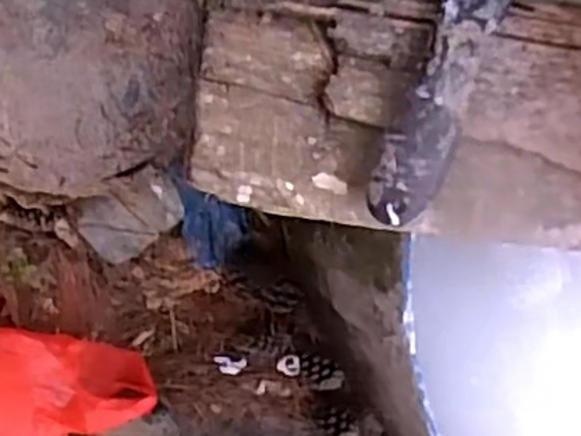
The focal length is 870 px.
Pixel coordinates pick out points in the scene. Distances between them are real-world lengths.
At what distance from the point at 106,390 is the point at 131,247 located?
167mm

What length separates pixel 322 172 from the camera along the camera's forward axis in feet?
1.31

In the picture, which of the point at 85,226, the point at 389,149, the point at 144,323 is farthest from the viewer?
the point at 144,323

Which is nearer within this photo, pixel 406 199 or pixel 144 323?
pixel 406 199

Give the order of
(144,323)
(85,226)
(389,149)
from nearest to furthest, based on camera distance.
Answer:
(389,149) → (85,226) → (144,323)

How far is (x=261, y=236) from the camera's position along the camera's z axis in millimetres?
877

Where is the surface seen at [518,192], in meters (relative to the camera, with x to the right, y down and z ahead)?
(0.101, -0.011, 0.411)

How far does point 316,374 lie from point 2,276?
1.134 ft

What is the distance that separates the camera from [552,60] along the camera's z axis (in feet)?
1.32

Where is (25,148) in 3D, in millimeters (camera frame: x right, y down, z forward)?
(-215, -57, 688)

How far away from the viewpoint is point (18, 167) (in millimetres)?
717

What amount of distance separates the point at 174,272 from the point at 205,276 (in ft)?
0.10

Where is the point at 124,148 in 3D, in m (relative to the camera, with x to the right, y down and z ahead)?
(-0.139, -0.058, 0.718)

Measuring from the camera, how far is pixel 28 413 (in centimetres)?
85.9

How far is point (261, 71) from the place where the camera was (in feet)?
1.28

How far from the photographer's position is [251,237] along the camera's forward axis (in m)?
0.88

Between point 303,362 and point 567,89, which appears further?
point 303,362

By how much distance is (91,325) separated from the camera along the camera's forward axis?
2.930 feet

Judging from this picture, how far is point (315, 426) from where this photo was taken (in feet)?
3.14

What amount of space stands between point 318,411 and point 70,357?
273 millimetres

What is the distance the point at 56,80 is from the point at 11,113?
47mm

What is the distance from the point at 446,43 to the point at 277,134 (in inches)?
3.16
